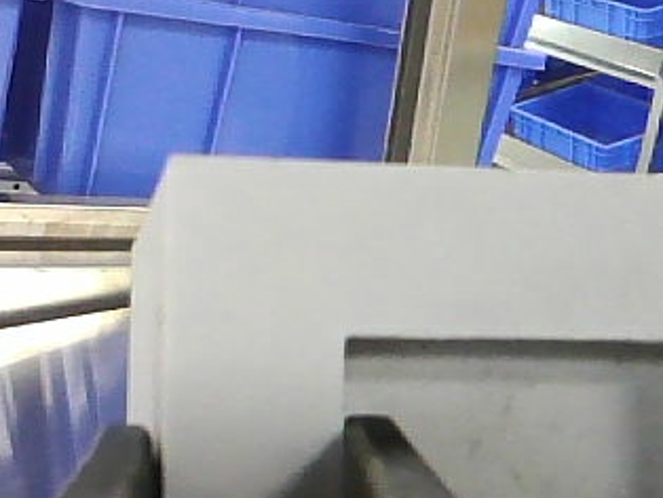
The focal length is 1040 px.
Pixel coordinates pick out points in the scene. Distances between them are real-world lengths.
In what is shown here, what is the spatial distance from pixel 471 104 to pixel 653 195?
717 millimetres

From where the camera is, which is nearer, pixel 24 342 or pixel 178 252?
pixel 178 252

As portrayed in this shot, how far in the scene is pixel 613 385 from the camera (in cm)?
13.3

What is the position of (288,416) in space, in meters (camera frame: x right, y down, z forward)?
(-0.005, 0.019, 0.115)

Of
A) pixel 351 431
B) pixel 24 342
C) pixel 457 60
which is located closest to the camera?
pixel 351 431

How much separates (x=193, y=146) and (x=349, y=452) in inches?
28.36

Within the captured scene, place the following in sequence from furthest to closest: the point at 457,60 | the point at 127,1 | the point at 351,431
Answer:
the point at 457,60
the point at 127,1
the point at 351,431

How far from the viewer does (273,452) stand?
11.5 cm

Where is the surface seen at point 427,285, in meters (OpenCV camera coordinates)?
(0.011, 0.004, 0.121)

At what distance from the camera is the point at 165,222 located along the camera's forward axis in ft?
0.381

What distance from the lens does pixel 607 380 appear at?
0.437 ft

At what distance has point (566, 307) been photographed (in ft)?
0.408

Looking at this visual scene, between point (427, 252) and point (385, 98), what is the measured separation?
0.790 metres

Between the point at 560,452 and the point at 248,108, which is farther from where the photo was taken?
the point at 248,108

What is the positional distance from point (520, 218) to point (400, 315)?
19mm

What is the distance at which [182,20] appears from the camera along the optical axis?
29.73 inches

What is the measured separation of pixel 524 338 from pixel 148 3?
0.654 metres

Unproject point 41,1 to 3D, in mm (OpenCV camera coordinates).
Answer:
(-212, -181, 746)

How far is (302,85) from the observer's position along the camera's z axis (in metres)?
0.853

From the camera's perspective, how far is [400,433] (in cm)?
11.4

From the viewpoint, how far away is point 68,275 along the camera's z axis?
0.712m
